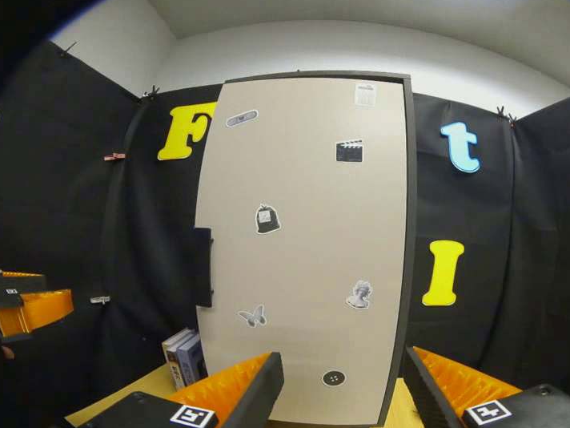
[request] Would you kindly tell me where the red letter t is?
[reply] The t is actually light blue, at the upper right.
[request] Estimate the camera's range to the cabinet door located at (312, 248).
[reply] 38.9 centimetres
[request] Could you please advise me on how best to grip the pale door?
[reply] Try gripping the dark vertical handle on its left edge and moving it gently.
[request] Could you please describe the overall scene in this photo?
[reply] A tall, pale panel with a dark frame stands in the middle, decorated with several black-and-white stickers. Black sheets hang on both sides with large colourful letters on them, and orange and black gripper fingers appear along the lower part of the view.
